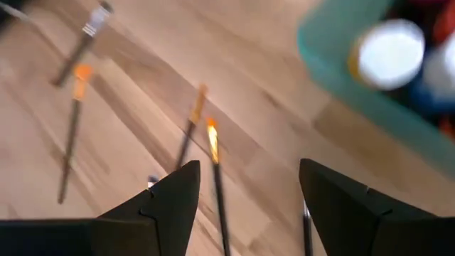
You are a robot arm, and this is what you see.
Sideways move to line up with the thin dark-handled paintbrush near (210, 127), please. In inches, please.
1.3in left.
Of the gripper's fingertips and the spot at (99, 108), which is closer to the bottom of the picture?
The gripper's fingertips.
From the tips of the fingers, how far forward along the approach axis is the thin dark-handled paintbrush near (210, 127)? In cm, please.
12.7cm.
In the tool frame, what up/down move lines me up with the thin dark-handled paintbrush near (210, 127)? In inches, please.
1.1in down.
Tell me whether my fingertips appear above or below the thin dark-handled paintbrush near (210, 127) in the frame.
Below.
